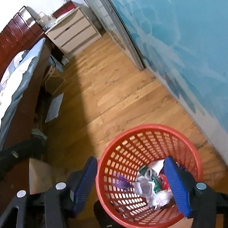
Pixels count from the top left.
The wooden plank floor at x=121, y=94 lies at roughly eighty-six centimetres from the camera.
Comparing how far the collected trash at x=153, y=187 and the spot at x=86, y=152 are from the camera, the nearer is the collected trash at x=153, y=187.
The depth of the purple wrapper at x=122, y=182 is forty-two centimetres.
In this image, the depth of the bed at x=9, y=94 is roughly fifty-eight centimetres.
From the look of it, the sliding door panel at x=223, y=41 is fourteen centimetres from the camera.
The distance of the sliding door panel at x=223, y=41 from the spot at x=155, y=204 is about forty-eight centimetres.
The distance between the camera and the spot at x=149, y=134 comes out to thirty-eight centimetres.
